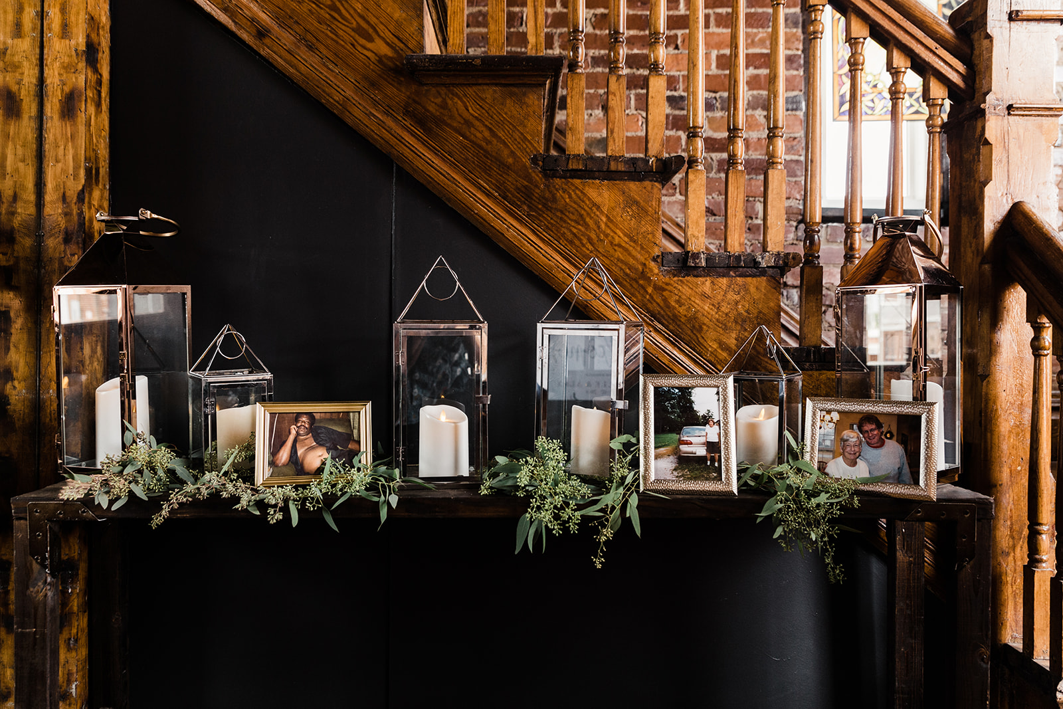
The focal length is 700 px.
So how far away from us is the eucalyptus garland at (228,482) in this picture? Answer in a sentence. Looking through the camera, the eucalyptus garland at (228,482) is about 101.5 centimetres away.
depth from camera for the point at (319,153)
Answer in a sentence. From the lens, the point at (319,153) is about 123.2 centimetres away.
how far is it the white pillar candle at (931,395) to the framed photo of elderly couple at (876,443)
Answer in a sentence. The 3D distance between the white pillar candle at (931,395) and the framed photo of elderly couple at (876,443) comes to 14.4 centimetres.
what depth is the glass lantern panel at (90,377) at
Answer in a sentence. From the lens, the glass lantern panel at (90,377) is about 106.9 centimetres away.
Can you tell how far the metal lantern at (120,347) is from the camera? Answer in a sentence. The camera sees the metal lantern at (120,347) at a depth of 106.3 centimetres.
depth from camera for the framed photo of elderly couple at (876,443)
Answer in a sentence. The range from the camera to the framed photo of elderly couple at (876,443) is 102.4 centimetres.
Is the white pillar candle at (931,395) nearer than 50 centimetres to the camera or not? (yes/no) no
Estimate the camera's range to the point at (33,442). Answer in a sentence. The distance between the camera and the point at (33,442) comes out to 116.7 centimetres.
